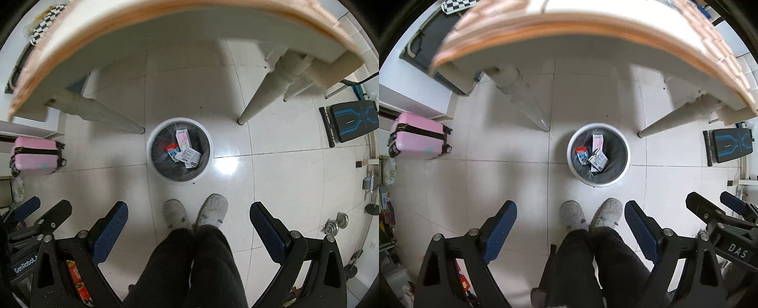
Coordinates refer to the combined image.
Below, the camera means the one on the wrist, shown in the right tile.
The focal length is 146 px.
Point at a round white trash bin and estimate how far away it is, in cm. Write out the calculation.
Position in the image: (625, 163)
Edges: (570, 169), (626, 140)
Size in pixels = √((626 − 570)² + (169 − 140)²) = 63 px
Physical size ≈ 24.3 cm
Depth = focal length × physical size / size in pixels = 146 × 24.3 / 63 = 56.3 cm
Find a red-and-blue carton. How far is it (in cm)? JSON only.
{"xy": [582, 155], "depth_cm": 69.6}
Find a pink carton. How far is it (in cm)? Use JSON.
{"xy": [597, 141], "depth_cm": 61.2}
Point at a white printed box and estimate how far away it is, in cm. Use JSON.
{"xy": [599, 161], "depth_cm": 66.5}
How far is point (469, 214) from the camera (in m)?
0.76
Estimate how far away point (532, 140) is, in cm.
79.6
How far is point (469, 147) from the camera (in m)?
0.79
